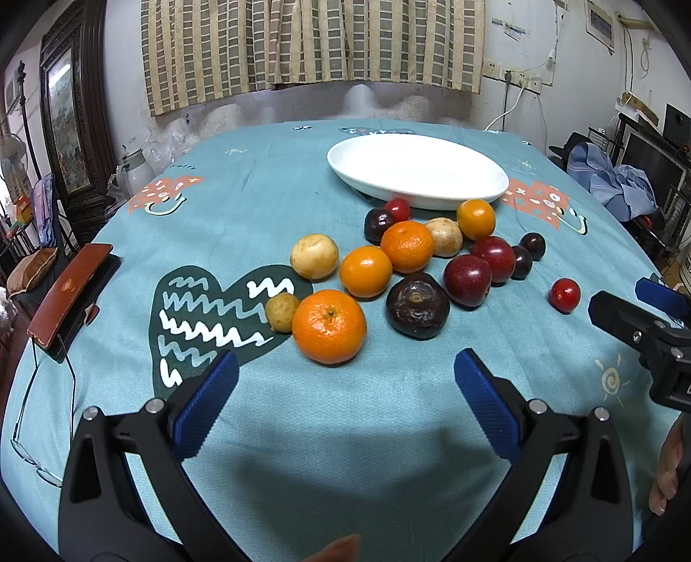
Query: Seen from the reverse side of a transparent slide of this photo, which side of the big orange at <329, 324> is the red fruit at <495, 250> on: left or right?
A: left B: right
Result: A
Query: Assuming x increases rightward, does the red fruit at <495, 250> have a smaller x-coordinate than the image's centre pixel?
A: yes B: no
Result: B
